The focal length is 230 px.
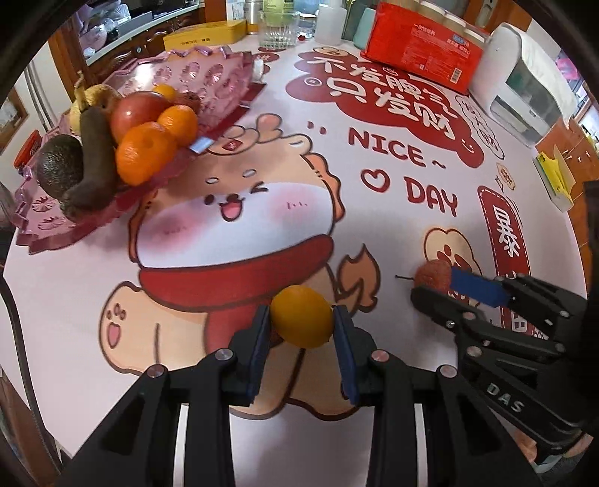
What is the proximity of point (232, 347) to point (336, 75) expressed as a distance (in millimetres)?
386

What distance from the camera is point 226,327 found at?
13.9 cm

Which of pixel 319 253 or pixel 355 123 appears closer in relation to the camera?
pixel 319 253

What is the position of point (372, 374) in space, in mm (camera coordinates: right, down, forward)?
(26, 41, 69)

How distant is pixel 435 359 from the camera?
141 millimetres

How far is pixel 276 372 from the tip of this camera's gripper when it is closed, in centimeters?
4.2

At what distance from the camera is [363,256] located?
167mm

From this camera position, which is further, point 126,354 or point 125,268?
point 125,268

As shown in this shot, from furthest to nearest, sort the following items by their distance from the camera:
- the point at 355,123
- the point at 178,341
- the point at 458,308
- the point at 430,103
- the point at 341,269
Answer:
the point at 430,103
the point at 355,123
the point at 341,269
the point at 178,341
the point at 458,308

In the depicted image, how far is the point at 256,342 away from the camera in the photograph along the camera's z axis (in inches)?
3.33

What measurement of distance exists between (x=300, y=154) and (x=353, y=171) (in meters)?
0.05

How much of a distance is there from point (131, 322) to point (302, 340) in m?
0.12

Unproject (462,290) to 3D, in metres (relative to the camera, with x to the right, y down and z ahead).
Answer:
(0.125, 0.027, 0.140)

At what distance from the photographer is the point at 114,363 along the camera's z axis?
11.5 centimetres

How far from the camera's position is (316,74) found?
0.27 m

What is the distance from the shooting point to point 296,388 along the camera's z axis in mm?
128

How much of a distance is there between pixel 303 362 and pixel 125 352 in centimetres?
12.9

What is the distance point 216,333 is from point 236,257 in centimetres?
5.4

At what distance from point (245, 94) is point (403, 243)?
166mm

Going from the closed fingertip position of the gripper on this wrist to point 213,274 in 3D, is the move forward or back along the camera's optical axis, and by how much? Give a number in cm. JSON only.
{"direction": "forward", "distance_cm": 2.0}

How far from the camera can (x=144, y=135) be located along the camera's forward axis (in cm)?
11.1

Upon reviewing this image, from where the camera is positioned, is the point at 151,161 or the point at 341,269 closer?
the point at 151,161

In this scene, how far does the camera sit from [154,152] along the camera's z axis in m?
0.12

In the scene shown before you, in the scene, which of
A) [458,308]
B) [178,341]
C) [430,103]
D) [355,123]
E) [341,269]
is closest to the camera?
[458,308]

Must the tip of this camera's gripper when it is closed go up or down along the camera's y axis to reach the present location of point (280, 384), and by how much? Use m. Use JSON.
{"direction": "down", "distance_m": 0.048}

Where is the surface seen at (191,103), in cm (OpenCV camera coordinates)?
(-10.4, -14.7, 17.2)

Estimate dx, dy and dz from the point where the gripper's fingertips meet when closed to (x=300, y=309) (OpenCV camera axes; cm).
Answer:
(0.1, -0.8, -2.1)
